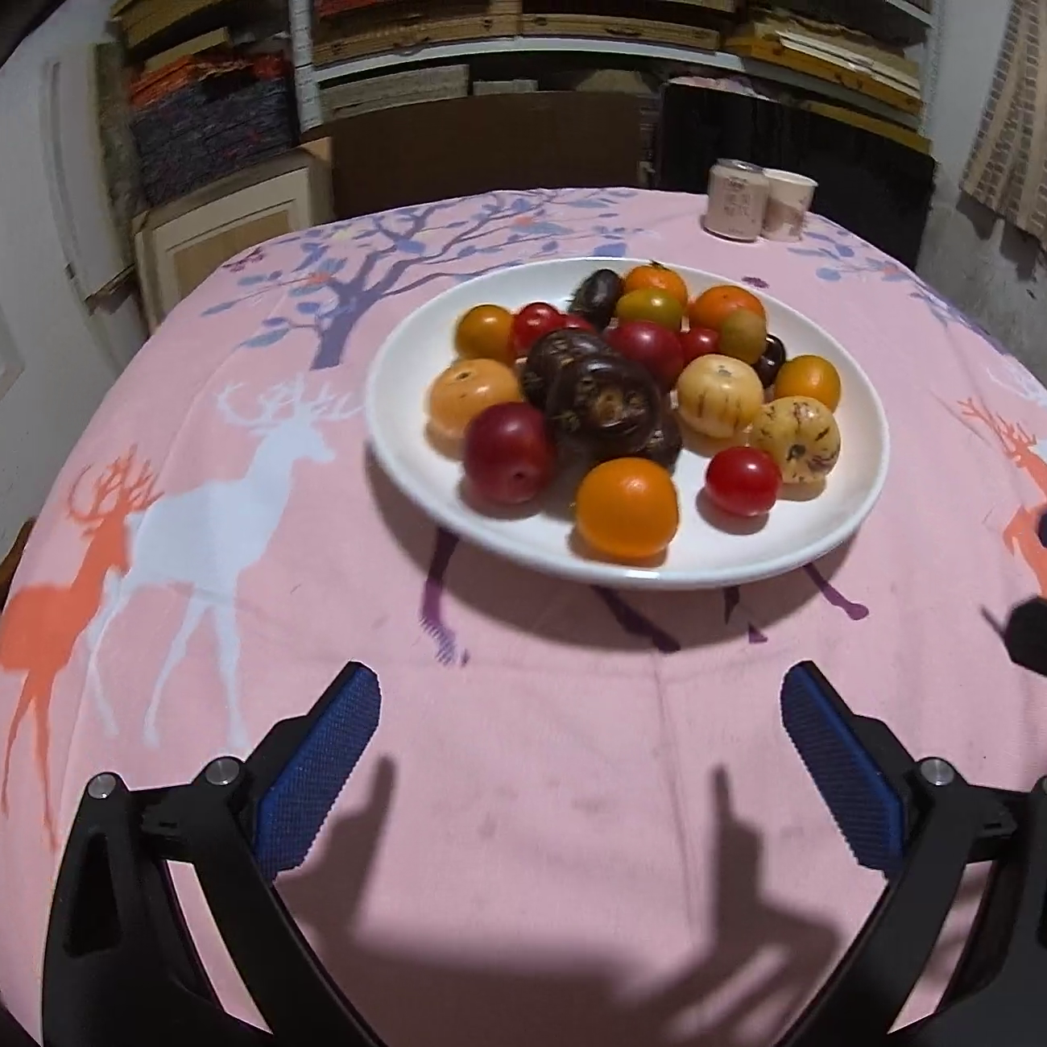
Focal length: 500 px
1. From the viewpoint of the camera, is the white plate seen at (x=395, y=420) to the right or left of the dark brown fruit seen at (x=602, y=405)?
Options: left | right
left
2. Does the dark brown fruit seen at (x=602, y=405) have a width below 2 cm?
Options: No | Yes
No
